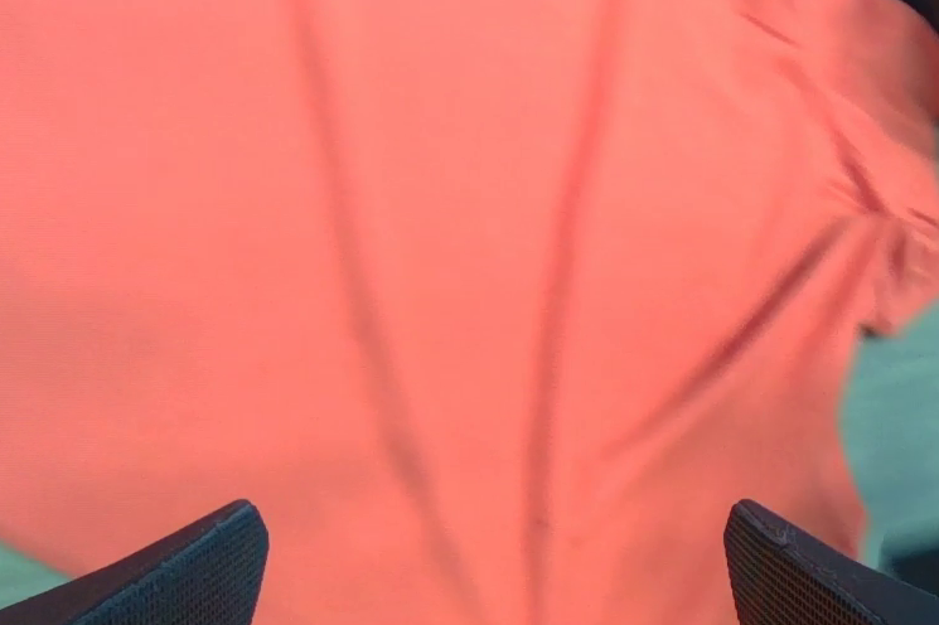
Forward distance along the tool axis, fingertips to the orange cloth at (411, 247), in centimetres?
17 cm
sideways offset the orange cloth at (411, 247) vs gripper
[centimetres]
left by 4 cm
